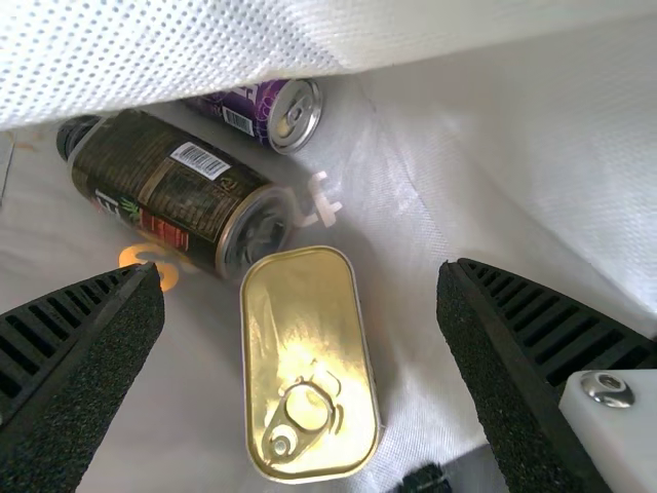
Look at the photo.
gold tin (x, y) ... column 308, row 349
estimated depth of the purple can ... 25.7 centimetres
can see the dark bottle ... YES
